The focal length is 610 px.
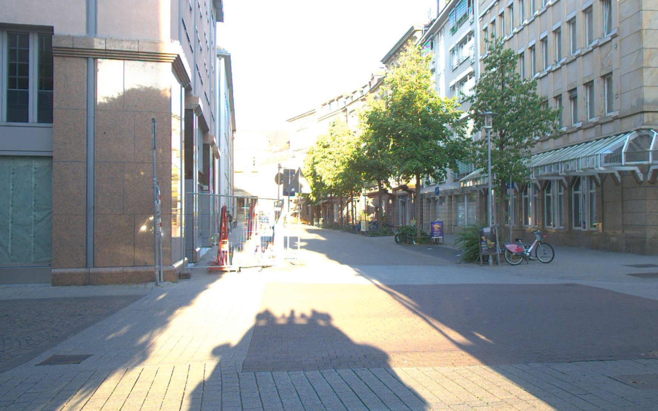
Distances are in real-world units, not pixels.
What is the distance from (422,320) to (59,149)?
9.29 meters

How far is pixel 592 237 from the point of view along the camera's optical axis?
24.8m

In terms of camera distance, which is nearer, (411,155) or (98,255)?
(98,255)

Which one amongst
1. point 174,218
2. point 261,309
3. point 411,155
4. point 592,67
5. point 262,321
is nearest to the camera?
point 262,321

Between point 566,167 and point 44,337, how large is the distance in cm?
2128

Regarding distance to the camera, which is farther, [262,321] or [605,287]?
[605,287]

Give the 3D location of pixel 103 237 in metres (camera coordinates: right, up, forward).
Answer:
(-5.22, -0.70, 13.99)

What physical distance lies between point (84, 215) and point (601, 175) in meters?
19.9

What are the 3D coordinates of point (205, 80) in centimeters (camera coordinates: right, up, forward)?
(-563, 544, 2745)

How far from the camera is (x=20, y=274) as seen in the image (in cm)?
1391

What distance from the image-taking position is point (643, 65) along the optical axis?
2174 cm

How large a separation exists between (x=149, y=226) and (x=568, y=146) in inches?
777

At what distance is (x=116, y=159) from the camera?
1411 cm

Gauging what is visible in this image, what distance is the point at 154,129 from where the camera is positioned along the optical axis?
14170 millimetres

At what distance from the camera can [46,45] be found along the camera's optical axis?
16382mm

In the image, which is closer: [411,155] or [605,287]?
[605,287]

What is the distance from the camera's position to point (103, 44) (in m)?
13.9

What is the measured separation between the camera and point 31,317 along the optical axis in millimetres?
9853

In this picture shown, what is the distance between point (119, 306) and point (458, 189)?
37.0m

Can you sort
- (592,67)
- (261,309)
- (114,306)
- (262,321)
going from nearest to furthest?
(262,321)
(261,309)
(114,306)
(592,67)

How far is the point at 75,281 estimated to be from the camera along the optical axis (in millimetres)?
13718

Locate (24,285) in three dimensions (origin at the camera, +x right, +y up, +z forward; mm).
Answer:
(-6715, -1681, 13339)

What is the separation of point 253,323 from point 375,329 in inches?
75.4
